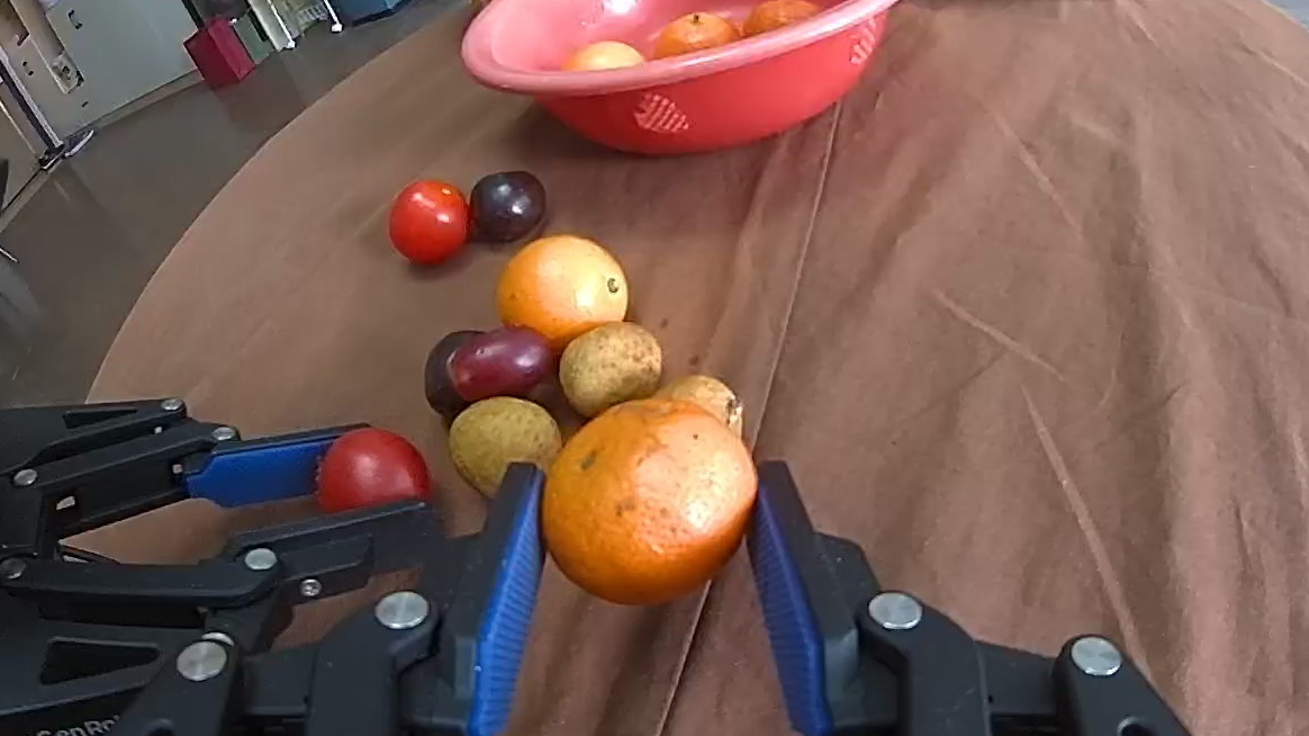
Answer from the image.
Question: Tell me how far into the scene the orange near x=651, y=493 sits, measured from the camera.
Answer: around 4.1 in

Question: the orange near x=651, y=493, width
Answer: around 1.3 in

Question: Which is nearer in depth, the red tomato near x=426, y=224 or the yellowish fruit near x=614, y=361?
Answer: the yellowish fruit

